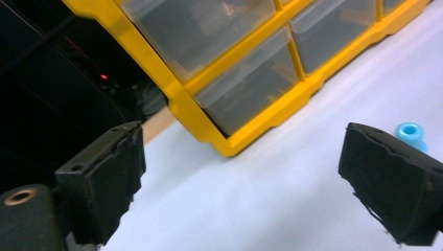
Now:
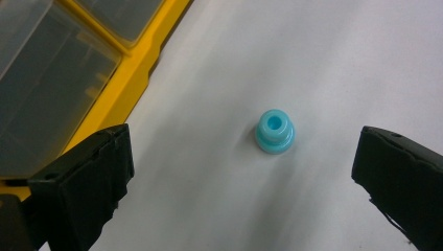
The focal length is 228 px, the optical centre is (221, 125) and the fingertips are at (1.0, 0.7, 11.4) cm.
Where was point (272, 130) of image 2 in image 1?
[406, 135]
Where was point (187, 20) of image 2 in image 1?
[348, 69]
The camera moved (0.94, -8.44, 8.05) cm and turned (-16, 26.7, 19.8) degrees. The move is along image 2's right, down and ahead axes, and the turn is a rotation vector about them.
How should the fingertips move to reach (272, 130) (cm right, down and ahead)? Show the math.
Match in image 1: (406, 135)
Lens distortion: small
Without the rotation = (406, 135) rotated by (16, -26.7, -19.8) degrees = (261, 38)
Parallax in y = 38 - 130 = -92 px
Pixels from centre = 38 - 125 = -87 px
Depth = (focal length × move down - pixels from centre × move ahead) / parallax = (228 × (-8.44) - (-87) × 8.05) / (-92) = (-1924.32 - (-700.35)) / (-92) = -1223.97 / (-92) = 13.3 cm
Right of the camera = (x - centre x) × depth / focal length = (272 - 221) × 13.3 / 228 = 3.0 cm
Down from the camera = (y - centre y) × depth / focal length = (130 - 125) × 13.3 / 228 = 0.3 cm
From the fingertips = (right, down, depth) - fingertips = (3.0, 0.3, 13.3) - (1.0, 0.7, 11.4) = (2.0, -0.4, 1.9) cm
Between the fingers? no
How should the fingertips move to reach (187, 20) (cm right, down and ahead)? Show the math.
Match in image 1: (348, 69)
Lens distortion: small
Without the rotation = (348, 69) rotated by (16, -26.7, -19.8) degrees = (203, -18)
Parallax in y = -18 - 20 = -38 px
Pixels from centre = -18 - 125 = -143 px
Depth = (focal length × move down - pixels from centre × move ahead) / parallax = (228 × (-8.44) - (-143) × 8.05) / (-38) = (-1924.32 - (-1151.15)) / (-38) = -773.17 / (-38) = 20.3 cm
Right of the camera ≈ -3.1 cm
Down from the camera ≈ -9.5 cm
From the fingertips = (right, down, depth) - fingertips = (-3.1, -9.5, 20.3) - (1.0, 0.7, 11.4) = (-4.1, -10.2, 8.9) cm
Between the fingers? no
